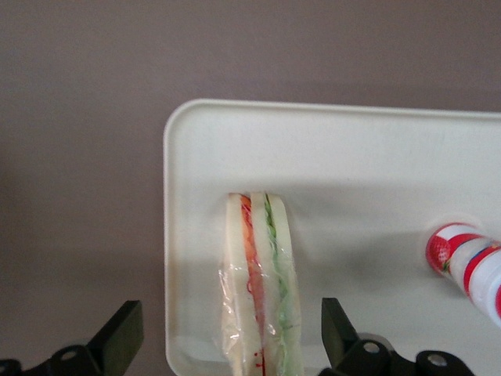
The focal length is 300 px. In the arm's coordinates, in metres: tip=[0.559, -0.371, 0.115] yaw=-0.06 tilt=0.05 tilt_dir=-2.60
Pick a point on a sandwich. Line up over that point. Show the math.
Sandwich: pixel (261, 291)
Where the gripper would land: (240, 242)
Gap right in the picture ≈ 0.016 m
Gap up in the picture ≈ -0.027 m
Picture right, in the arm's axes = (cos(yaw), sin(yaw)) = (cos(-0.06), sin(-0.06)) = (0.998, -0.060)
Picture up, in the arm's axes = (-sin(yaw), cos(yaw)) = (0.060, 0.998)
Move = gap right * picture right + gap up * picture up = 0.016 * (0.998, -0.060) + (-0.027) * (0.060, 0.998) = (0.014, -0.028) m
Goal = tip + move = (0.559, -0.371) + (0.014, -0.028) = (0.573, -0.399) m
Distance to move = sqrt(0.014^2 + (-0.028)^2) = 0.031 m
Already lined up (within 0.02 m)? 0.031 >= 0.02, so no
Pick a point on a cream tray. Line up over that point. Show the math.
Cream tray: pixel (352, 157)
Where the gripper would land: (240, 242)
Gap right in the picture ≈ 0.093 m
Gap up in the picture ≈ 0.062 m
Picture right, in the arm's axes = (cos(yaw), sin(yaw)) = (cos(-0.06), sin(-0.06)) = (0.998, -0.060)
Picture up, in the arm's axes = (-sin(yaw), cos(yaw)) = (0.060, 0.998)
Move = gap right * picture right + gap up * picture up = 0.093 * (0.998, -0.060) + 0.062 * (0.060, 0.998) = (0.097, 0.056) m
Goal = tip + move = (0.559, -0.371) + (0.097, 0.056) = (0.656, -0.315) m
Distance to move = sqrt(0.097^2 + 0.056^2) = 0.112 m
Already lined up (within 0.02 m)? 0.112 >= 0.02, so no
